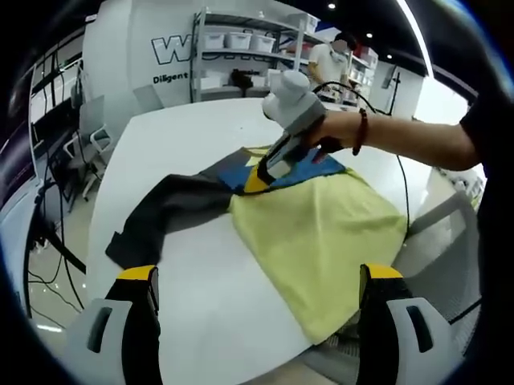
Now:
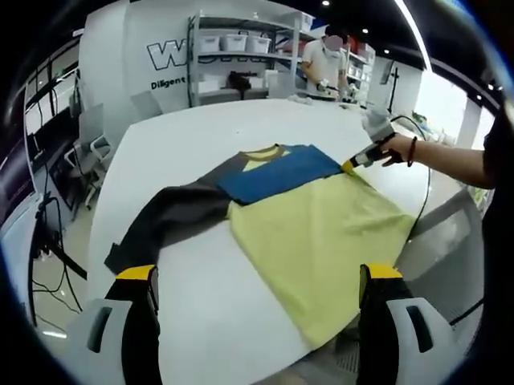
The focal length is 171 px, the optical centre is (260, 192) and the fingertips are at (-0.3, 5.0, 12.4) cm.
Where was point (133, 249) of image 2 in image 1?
[135, 236]
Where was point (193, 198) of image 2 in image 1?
[196, 188]
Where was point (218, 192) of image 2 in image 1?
[220, 185]
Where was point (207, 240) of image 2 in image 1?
[209, 231]
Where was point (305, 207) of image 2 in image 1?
[306, 203]
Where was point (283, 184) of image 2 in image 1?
[284, 180]
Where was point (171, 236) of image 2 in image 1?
[174, 224]
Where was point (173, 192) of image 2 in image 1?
[177, 179]
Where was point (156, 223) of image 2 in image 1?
[160, 208]
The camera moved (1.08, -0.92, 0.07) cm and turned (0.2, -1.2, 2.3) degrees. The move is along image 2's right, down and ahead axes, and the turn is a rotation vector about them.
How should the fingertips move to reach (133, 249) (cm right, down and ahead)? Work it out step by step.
Same point in image 1: (135, 236)
Lens distortion: too large to triangulate
Depth ≈ 20.7 cm
Right of the camera ≈ -20.6 cm
Down from the camera ≈ 9.3 cm
From the fingertips = (right, down, depth) - fingertips = (-20.6, 9.3, 20.7) - (-0.3, 5.0, 12.4) = (-20.3, 4.3, 8.3) cm
Would the fingertips close on that exact spot? no
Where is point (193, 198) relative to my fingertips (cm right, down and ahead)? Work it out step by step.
Same point in image 1: (196, 188)
Lens distortion: small
With the camera's turn undone = (196, 188) rotated by (-0.2, 1.2, -2.3) degrees = (200, 191)
Shift in x = 200 - 193 = 7 px, too small to triangulate
Depth ≈ 30.5 cm
Right of the camera ≈ -12.7 cm
Down from the camera ≈ 1.1 cm
From the fingertips = (right, down, depth) - fingertips = (-12.7, 1.1, 30.5) - (-0.3, 5.0, 12.4) = (-12.4, -3.9, 18.1) cm
Would the fingertips close on that exact spot? no
